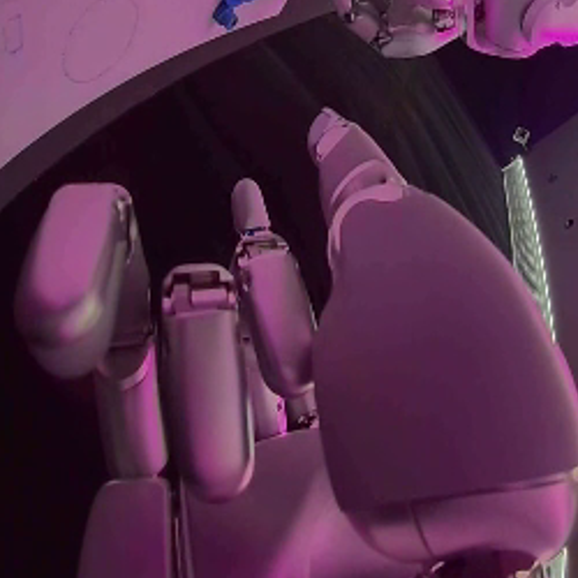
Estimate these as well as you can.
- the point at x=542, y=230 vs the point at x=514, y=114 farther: The point at x=514, y=114
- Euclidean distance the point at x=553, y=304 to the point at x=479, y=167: 1.04 m
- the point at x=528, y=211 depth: 2.11 m
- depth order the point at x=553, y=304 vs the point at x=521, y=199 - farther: The point at x=521, y=199
